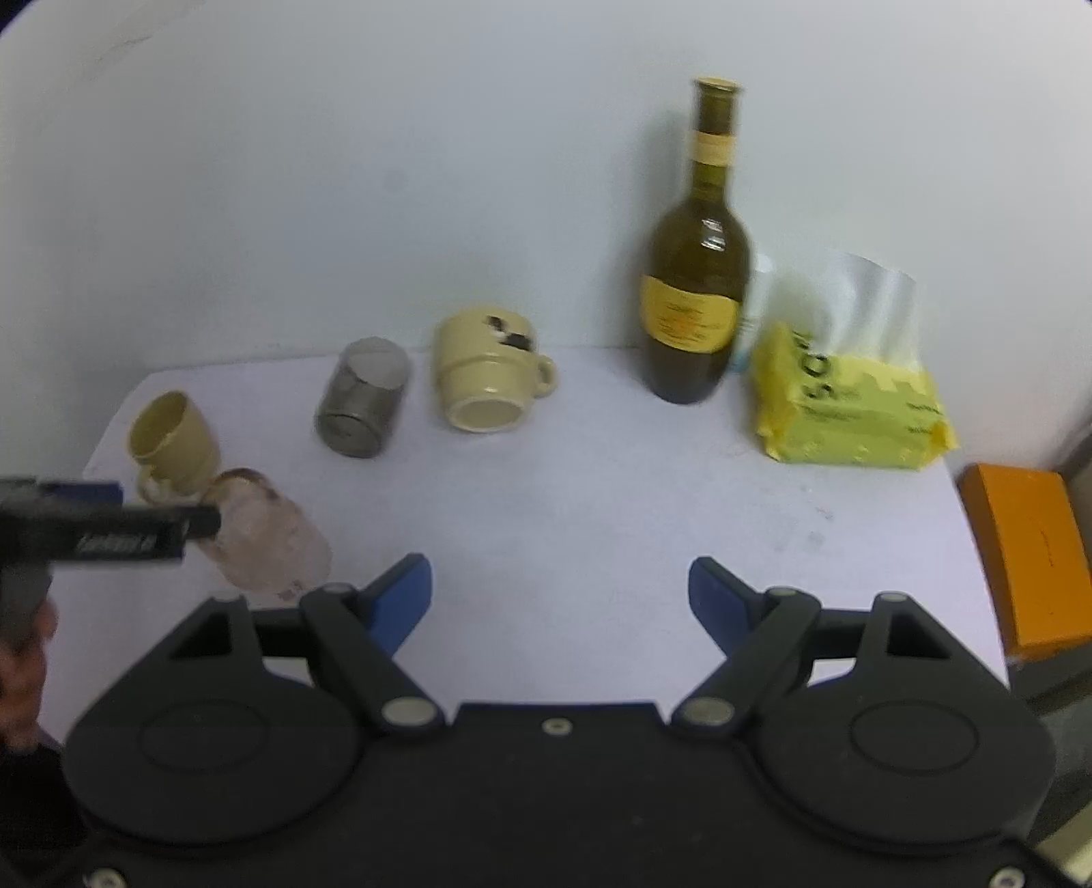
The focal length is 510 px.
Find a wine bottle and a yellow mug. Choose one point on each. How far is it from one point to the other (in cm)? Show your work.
Wine bottle: pixel (699, 263), depth ≈ 34.3 cm
Yellow mug: pixel (491, 374), depth ≈ 38.6 cm
Offset in the image plane ≈ 17.2 cm
Depth offset = 38.6 - 34.3 = 4.3 cm
Straight-line distance = √(offset in the image plane² + depth offset²) = √(17.2² + 4.3²) = 17.7 cm
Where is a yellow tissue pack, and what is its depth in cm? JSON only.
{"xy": [824, 408], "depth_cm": 35.3}
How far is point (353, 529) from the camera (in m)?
0.383
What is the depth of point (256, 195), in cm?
37.5
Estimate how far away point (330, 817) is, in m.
0.036
